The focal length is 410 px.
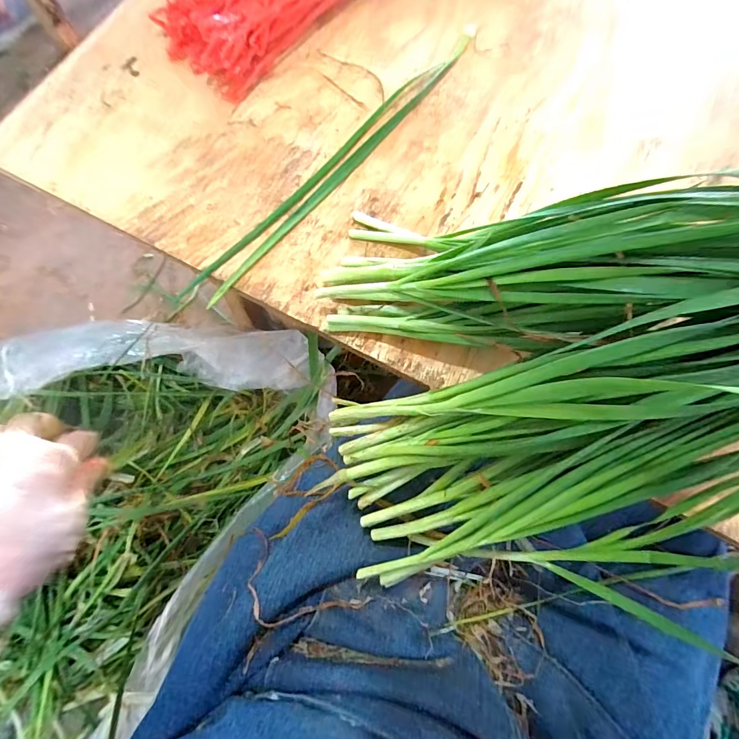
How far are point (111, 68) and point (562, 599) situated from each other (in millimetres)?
579

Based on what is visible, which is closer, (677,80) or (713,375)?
(713,375)

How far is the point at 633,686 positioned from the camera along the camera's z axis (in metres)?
0.286

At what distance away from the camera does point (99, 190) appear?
1.033ft

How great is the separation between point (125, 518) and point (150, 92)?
0.427 meters

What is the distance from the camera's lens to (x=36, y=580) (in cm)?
20.0

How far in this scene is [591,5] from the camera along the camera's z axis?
361mm

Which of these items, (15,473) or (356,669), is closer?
(15,473)

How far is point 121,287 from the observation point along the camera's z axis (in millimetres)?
911

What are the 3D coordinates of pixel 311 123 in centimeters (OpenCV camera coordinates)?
(-4.7, -19.9, 33.0)

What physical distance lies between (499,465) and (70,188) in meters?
0.378

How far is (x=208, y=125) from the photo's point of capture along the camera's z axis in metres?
0.332

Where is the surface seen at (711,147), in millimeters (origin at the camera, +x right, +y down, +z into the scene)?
(271, -176, 323)

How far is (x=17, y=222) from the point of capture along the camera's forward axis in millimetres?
941

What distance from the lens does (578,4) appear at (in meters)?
0.360

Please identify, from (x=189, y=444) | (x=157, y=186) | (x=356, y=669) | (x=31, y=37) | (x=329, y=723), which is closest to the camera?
(x=329, y=723)

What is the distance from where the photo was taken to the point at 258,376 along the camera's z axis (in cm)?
41.9

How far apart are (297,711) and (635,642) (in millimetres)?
246

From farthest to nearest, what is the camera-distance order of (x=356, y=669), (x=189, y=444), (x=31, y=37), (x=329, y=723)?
1. (x=31, y=37)
2. (x=189, y=444)
3. (x=356, y=669)
4. (x=329, y=723)

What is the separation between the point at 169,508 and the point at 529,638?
0.381 meters

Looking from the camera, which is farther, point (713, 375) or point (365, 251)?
point (365, 251)

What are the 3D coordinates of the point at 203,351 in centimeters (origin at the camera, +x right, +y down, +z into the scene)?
(-16.6, -1.8, 40.7)

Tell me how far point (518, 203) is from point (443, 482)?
21.4 centimetres
